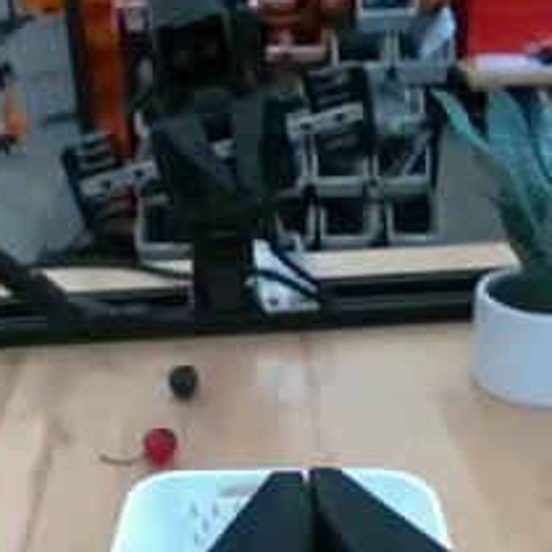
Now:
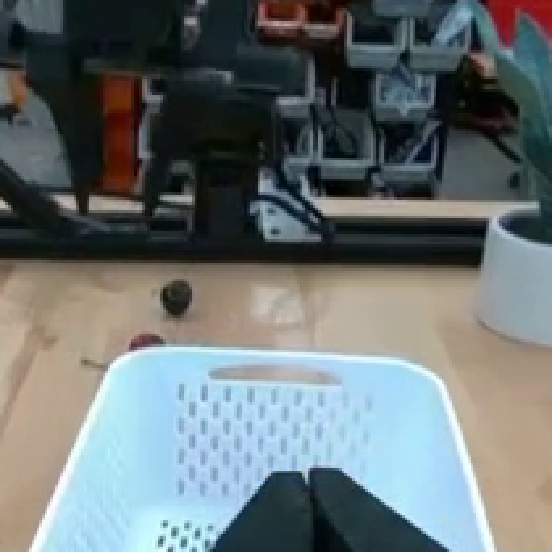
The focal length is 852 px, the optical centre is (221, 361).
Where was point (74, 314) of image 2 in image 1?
[88, 404]
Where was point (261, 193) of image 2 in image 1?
[258, 267]
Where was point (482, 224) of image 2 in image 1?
[471, 283]
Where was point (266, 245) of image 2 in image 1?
[267, 317]
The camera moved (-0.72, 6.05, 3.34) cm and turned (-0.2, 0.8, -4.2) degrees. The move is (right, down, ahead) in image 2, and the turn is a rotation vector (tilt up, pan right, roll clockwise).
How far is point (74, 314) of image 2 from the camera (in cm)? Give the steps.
In image 1: (88, 404)
Lens distortion: small
Corrected for the turn = (88, 404) rotated by (0.2, -0.8, 4.2) degrees = (73, 391)
Shift in y = 391 - 314 = 77 px
Pixels from centre = 391 - 361 = 30 px
Depth = (focal length * move down - pixels from centre * move ahead) / shift = (852 * 6.05 - 30 * 3.34) / 77 = (5154.6 - 100.2) / 77 = 5054.4 / 77 = 65.6 cm
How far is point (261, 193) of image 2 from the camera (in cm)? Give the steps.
In image 1: (258, 267)
Lens distortion: small
Corrected for the turn = (258, 267) rotated by (0.2, -0.8, 4.2) degrees = (253, 267)
Shift in y = 267 - 193 = 74 px
Pixels from centre = 267 - 361 = -94 px
Depth = (focal length * move down - pixels from centre * move ahead) / shift = (852 * 6.05 - (-94) * 3.34) / 74 = (5154.6 - (-313.96)) / 74 = 5468.56 / 74 = 73.9 cm
